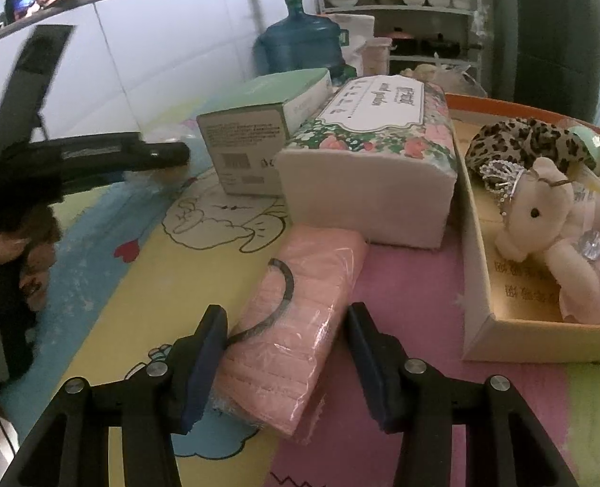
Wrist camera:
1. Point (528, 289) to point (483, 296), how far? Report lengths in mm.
54
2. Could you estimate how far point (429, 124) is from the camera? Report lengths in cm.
12.5
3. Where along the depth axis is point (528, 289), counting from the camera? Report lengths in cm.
11.0
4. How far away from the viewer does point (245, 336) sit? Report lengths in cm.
10.9
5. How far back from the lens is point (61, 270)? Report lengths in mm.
185
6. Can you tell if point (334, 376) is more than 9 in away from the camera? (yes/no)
No.
